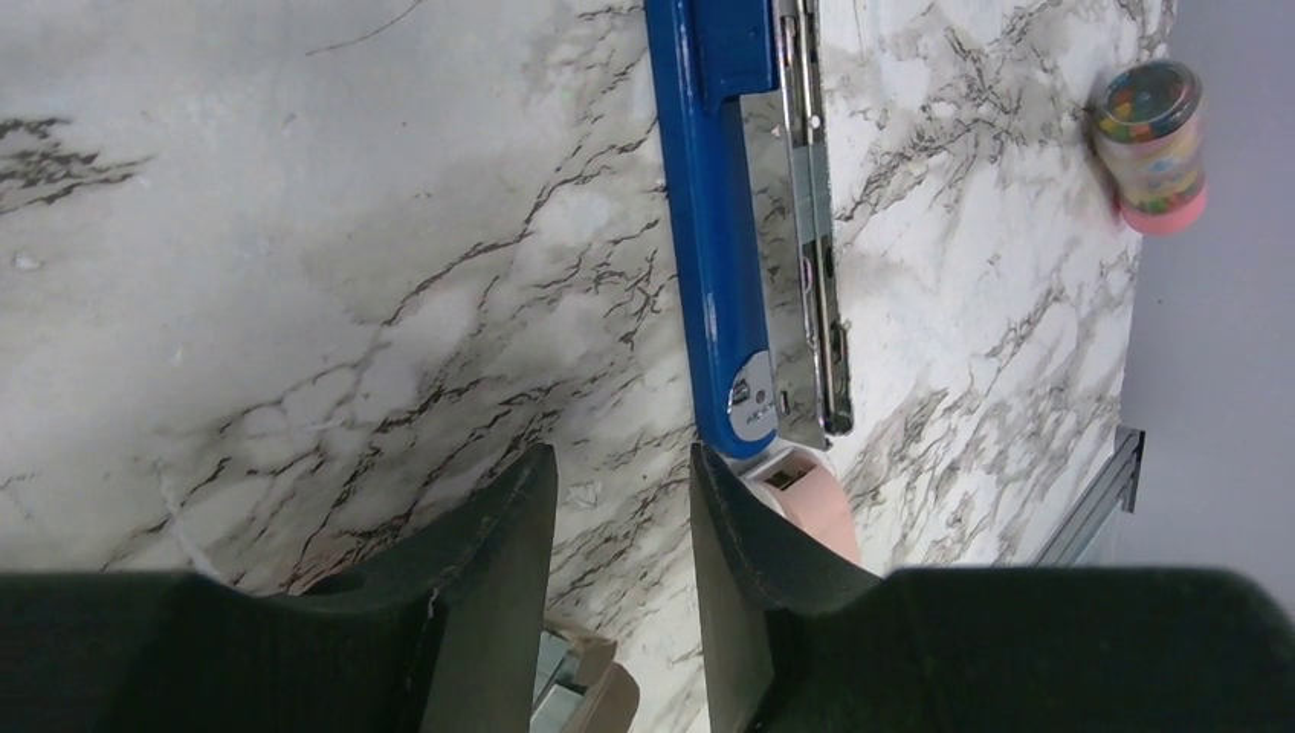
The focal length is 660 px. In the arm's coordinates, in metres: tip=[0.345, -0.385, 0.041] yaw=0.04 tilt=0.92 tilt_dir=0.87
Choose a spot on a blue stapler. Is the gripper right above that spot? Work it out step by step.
Blue stapler: at (735, 46)
Where the gripper would land: (562, 433)
Offset right in the image ≈ 0.038 m
Offset up in the image ≈ 0.092 m
Image right, in the arm's axes = (cos(yaw), sin(yaw)) = (cos(0.04), sin(0.04)) = (0.999, 0.040)
Image up, in the arm's axes = (-sin(yaw), cos(yaw)) = (-0.040, 0.999)
Move = offset right · image right + offset up · image up = 0.038 · (0.999, 0.040) + 0.092 · (-0.040, 0.999) = (0.034, 0.093) m
New position = tip + move = (0.345, -0.385) + (0.034, 0.093) = (0.379, -0.292) m
Distance to move = √(0.034² + 0.093²) = 0.099 m
Lined up (within 0.02 m)? 0.099 ≥ 0.02, so no
